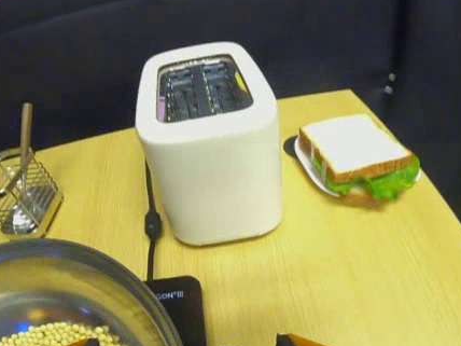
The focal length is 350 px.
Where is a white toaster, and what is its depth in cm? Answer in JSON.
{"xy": [208, 104], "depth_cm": 29.7}
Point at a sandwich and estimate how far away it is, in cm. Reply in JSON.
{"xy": [366, 166], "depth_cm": 32.5}
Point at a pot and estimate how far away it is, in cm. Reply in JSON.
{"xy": [26, 285], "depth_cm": 25.8}
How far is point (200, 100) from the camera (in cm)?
30.7
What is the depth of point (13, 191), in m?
0.395
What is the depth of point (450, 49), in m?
0.521
